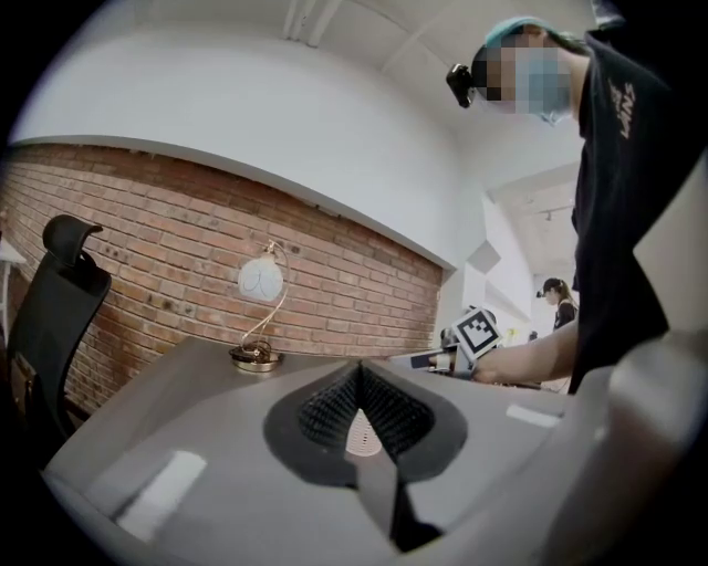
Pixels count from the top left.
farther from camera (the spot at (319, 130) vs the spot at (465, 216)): The spot at (465, 216)
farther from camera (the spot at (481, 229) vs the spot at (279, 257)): The spot at (481, 229)
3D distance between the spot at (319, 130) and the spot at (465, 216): 1.156 m
